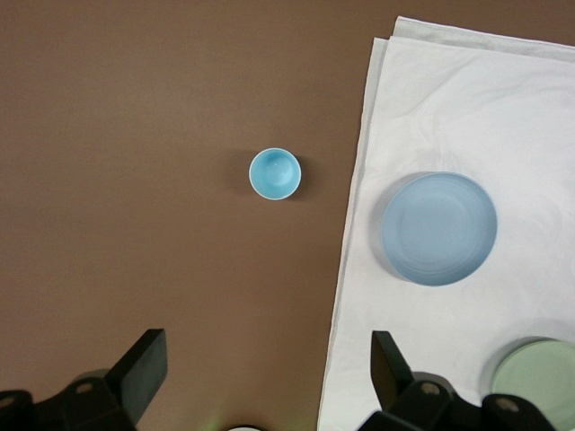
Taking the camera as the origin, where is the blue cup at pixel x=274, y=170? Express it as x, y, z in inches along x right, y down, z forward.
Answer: -1.0, -3.3, 23.1
